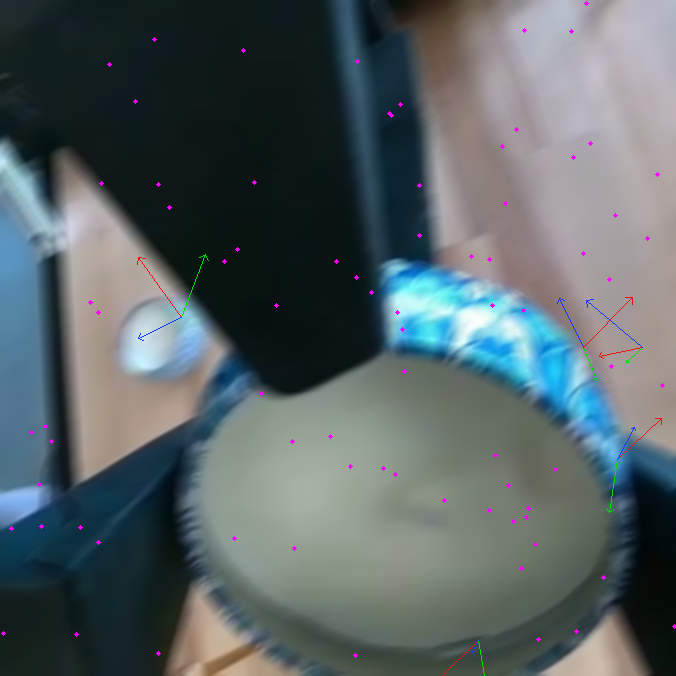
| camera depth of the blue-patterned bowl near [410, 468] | 102 mm |
